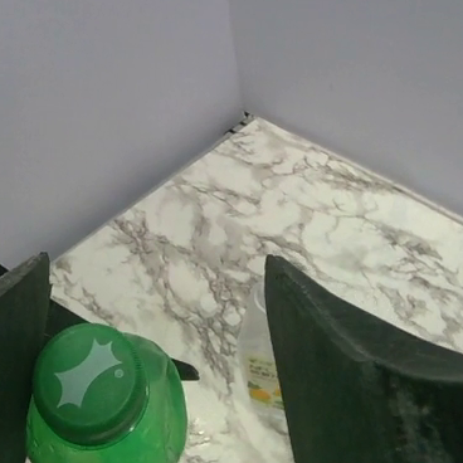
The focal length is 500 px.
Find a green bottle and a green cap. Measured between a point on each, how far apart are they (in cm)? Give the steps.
Green bottle: pixel (106, 419), depth ≈ 12.3 cm
Green cap: pixel (89, 381), depth ≈ 12.6 cm
Gap in the image plane ≈ 1.0 cm
Depth gap = 12.6 - 12.3 = 0.3 cm
Distance = √(gap in the image plane² + depth gap²) = √(1.0² + 0.3²) = 1.0 cm
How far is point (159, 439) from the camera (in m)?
0.164
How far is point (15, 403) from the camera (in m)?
0.112
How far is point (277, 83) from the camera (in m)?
0.894
